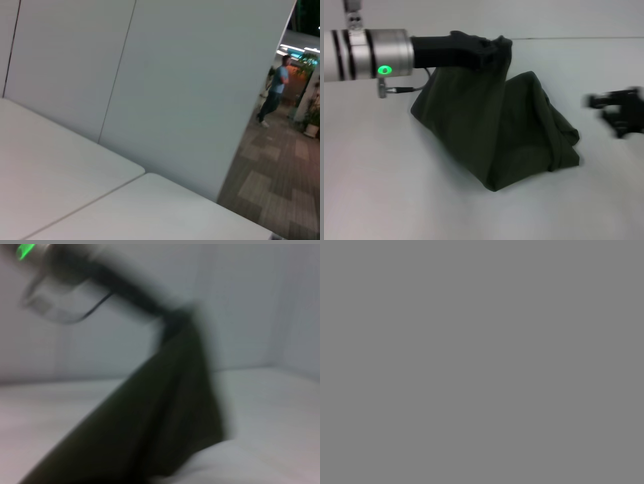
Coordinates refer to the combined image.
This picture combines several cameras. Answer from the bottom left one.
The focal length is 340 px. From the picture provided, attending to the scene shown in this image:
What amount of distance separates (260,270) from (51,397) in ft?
2.230

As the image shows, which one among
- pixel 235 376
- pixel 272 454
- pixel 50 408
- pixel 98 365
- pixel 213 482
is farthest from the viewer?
pixel 235 376

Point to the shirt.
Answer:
[151,424]

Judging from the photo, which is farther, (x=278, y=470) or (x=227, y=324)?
(x=227, y=324)

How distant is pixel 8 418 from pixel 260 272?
773 mm

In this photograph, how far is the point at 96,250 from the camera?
2.478 feet

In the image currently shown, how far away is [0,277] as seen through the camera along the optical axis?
696 mm

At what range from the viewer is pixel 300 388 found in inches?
37.92

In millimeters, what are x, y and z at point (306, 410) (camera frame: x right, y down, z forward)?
(339, 108, 783)

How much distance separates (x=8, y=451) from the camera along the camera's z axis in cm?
49.7

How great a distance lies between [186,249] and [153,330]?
22.2cm

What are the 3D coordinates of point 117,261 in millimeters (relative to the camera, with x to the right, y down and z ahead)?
(-97, -237, 788)

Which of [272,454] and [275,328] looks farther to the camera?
[275,328]

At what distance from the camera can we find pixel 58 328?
2.560ft

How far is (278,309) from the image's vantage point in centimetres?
108.2

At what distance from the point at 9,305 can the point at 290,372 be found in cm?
87.0

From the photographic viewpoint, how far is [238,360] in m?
1.085

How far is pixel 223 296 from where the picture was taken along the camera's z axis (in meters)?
0.963
